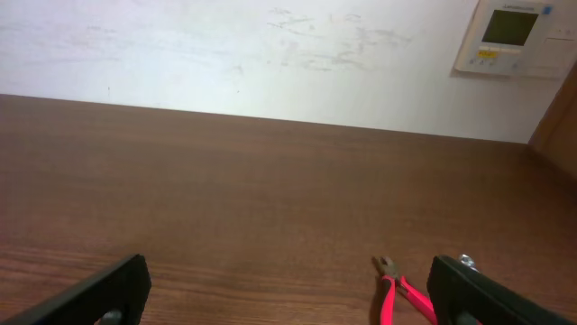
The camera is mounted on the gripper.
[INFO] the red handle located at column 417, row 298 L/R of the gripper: right
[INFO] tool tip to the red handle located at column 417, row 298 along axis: 126 mm
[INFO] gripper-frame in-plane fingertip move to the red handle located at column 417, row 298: right by 124 mm / down by 161 mm
